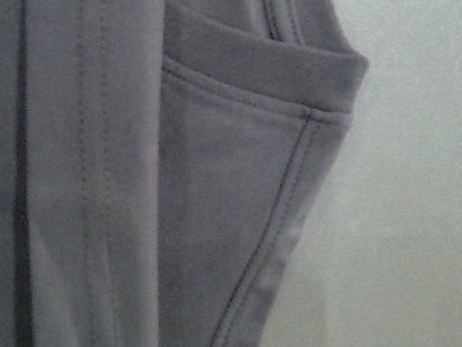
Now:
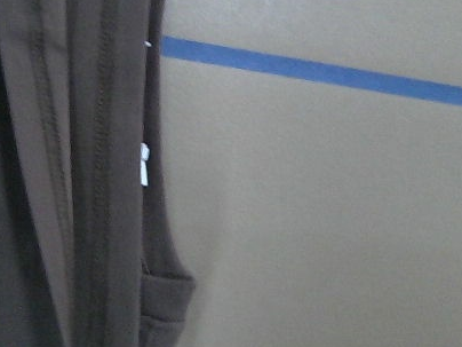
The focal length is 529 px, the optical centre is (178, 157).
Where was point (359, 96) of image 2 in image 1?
out of view
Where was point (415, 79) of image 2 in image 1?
out of view
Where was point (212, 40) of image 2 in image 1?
out of view
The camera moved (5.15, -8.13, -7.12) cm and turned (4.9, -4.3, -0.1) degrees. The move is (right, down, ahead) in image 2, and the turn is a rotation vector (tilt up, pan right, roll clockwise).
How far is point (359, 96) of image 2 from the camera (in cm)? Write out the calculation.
In image 1: out of view, so can't triangulate
Estimated depth ≈ 26.6 cm
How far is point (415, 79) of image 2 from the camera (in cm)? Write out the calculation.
In image 1: out of view, so can't triangulate
Estimated depth ≈ 27.2 cm
